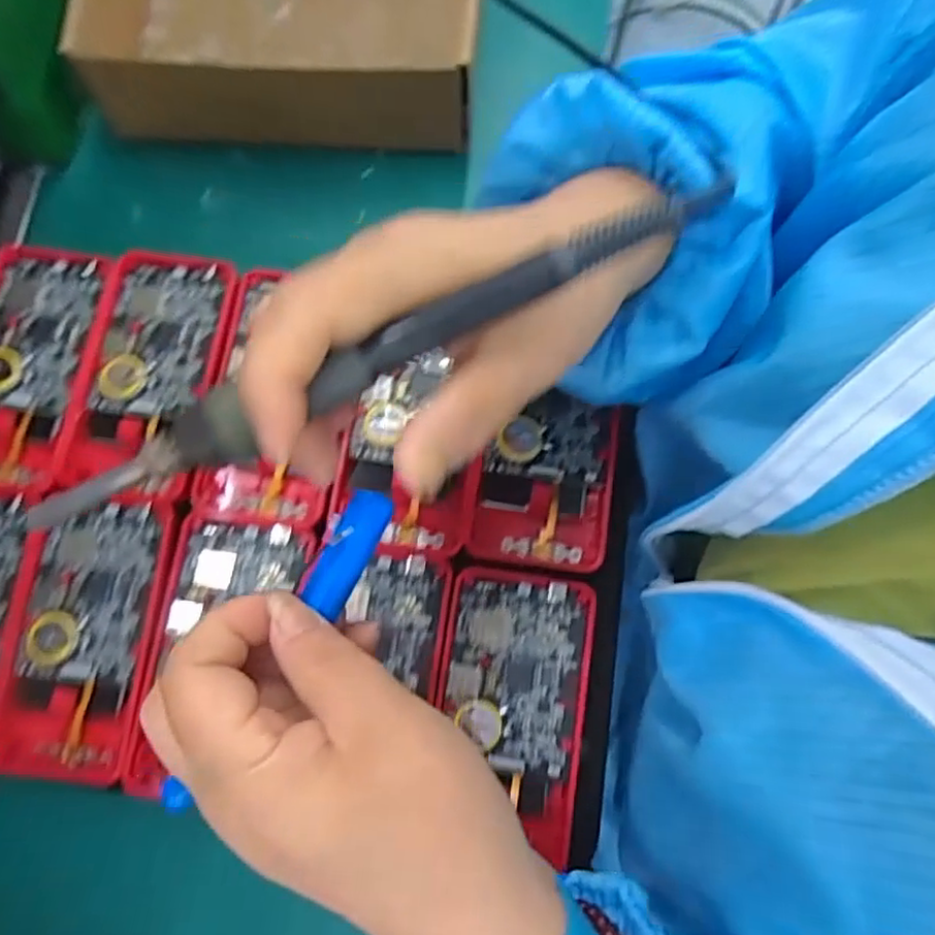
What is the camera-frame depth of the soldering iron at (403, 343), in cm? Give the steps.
Edge pixels: (29, 529), (726, 183)
Real size parallel to the image plane ≈ 21.5 cm
Size in pixels = sqrt((726 - 29)^2 + (529 - 183)^2) = 778 px
Focal length ≈ 680 px
Distance from the camera = focal length * real size / size in pixels = 680 * 21.5 / 778 = 18.8 cm
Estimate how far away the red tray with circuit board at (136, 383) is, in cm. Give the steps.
Edge pixels: (140, 251), (83, 480)
Real size parallel to the image plane ≈ 11.5 cm
Size in pixels = sqrt((140 - 83)^2 + (480 - 251)^2) = 236 px
Distance from the camera = focal length * real size / size in pixels = 680 * 11.5 / 236 = 33.1 cm
